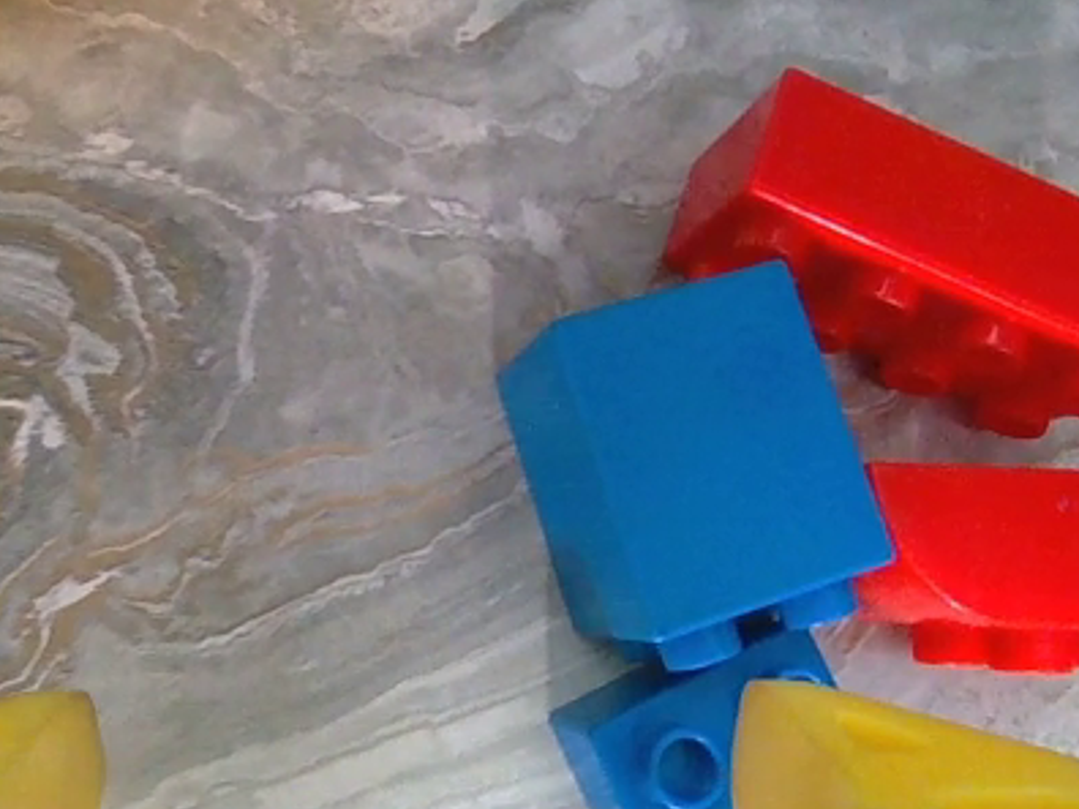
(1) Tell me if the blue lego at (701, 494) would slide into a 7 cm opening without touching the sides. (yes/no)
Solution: Yes
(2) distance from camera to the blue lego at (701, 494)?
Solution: About 4.8 in
